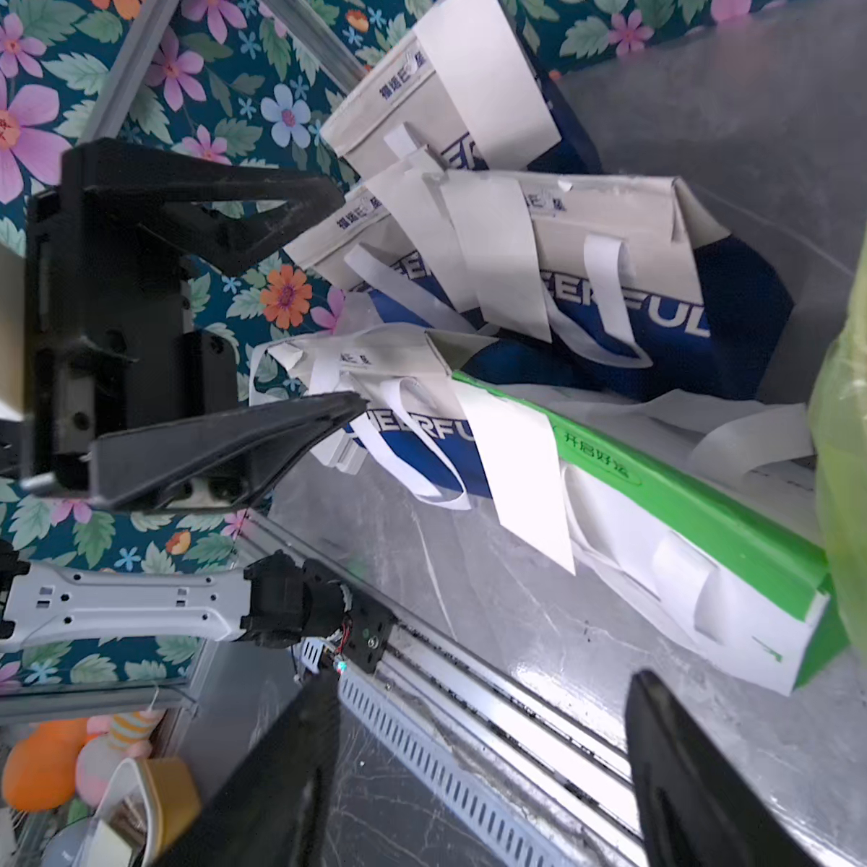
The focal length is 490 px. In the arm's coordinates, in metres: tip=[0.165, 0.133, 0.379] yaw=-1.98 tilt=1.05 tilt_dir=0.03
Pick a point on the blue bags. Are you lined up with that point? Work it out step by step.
Blue bags: at (689, 300)
Going straight down, the gripper lands at: (763, 677)
Offset right in the image: about 0.029 m, after correcting for the viewing angle (in raw pixels, the point is left of the landing spot)
Offset up in the image: about 0.189 m
Image right, in the arm's axes = (cos(yaw), sin(yaw)) = (cos(-1.98), sin(-1.98)) = (-0.398, -0.917)
Image up, in the arm's axes = (-sin(yaw), cos(yaw)) = (0.917, -0.398)
Move = offset right * image right + offset up * image up = 0.029 * (-0.398, -0.917) + 0.189 * (0.917, -0.398) = (0.162, -0.102) m
Target = tip + move = (0.165, 0.133) + (0.162, -0.102) = (0.327, 0.031) m
Length of the move = sqrt(0.162^2 + (-0.102)^2) = 0.191 m
Lined up (within 0.02 m)? 0.191 >= 0.02, so no
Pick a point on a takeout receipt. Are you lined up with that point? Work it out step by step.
Takeout receipt: at (524, 465)
Going straight down, the gripper lands at: (763, 677)
Offset right in the image: about -0.068 m
Offset up in the image: about 0.104 m
Image right, in the arm's axes = (cos(yaw), sin(yaw)) = (cos(-1.98), sin(-1.98)) = (-0.398, -0.917)
Image up, in the arm's axes = (-sin(yaw), cos(yaw)) = (0.917, -0.398)
Move = offset right * image right + offset up * image up = -0.068 * (-0.398, -0.917) + 0.104 * (0.917, -0.398) = (0.122, 0.021) m
Target = tip + move = (0.165, 0.133) + (0.122, 0.021) = (0.287, 0.154) m
Length of the move = sqrt(0.122^2 + 0.021^2) = 0.124 m
Lined up (within 0.02 m)? 0.124 >= 0.02, so no
